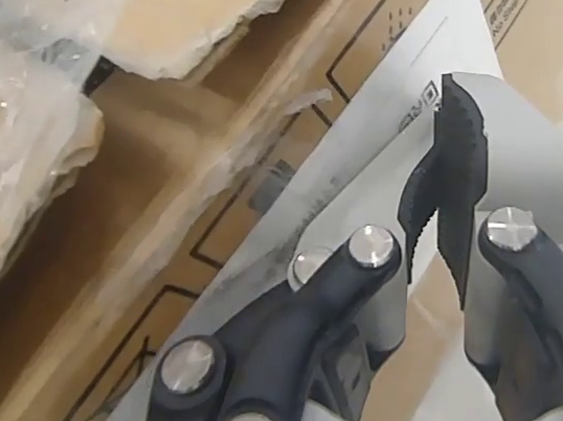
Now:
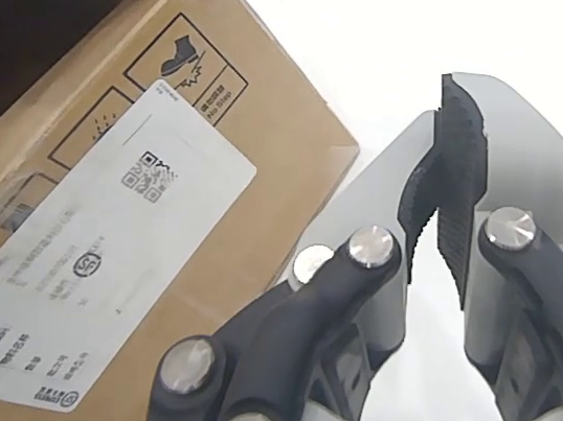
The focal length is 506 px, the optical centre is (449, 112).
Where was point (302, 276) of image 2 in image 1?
on the gripper
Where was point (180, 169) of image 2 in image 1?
hidden
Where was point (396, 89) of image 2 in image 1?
out of view
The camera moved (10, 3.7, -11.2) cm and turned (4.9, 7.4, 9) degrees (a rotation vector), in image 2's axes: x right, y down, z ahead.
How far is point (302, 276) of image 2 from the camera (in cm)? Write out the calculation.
Match in image 1: it moves with the camera, so can't triangulate
Estimated depth ≈ 8.2 cm
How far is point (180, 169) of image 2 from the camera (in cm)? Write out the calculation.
Match in image 1: hidden, so can't triangulate
Estimated depth ≈ 23.3 cm
